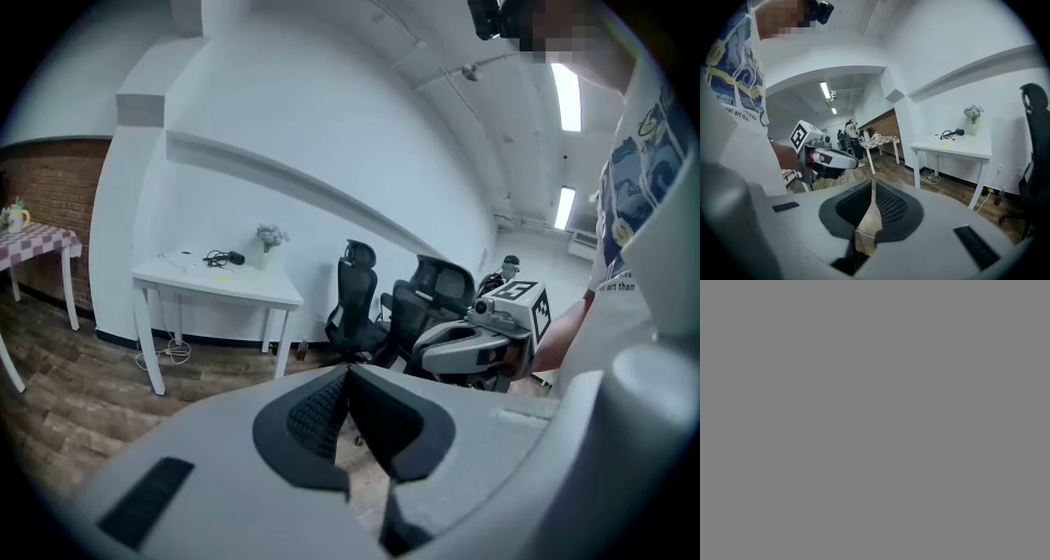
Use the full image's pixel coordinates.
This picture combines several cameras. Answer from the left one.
(1) Compute the depth of the spot at column 282, row 320 in camera coordinates. In m, please. Just the number.
Solution: 1.43
(2) From where the camera stands, is the table @ column 218, row 288 or the spot at column 397, row 361 closer?
Solution: table @ column 218, row 288
(3) Now find how far the spot at column 439, row 351 is from the spot at column 282, row 320. In m, please. Just the number.
Solution: 1.49
(4) Depth of the spot at column 304, row 275 from the viewer in m? Just the number.
Solution: 1.44
(5) Work out how far the spot at column 333, row 241 is from the camera's viewpoint. In m, please. Just the number.
Solution: 1.49
(6) Let me check the distance from the spot at column 397, row 361 to the table @ column 218, row 288. In m, please. Just the number.
Solution: 0.99
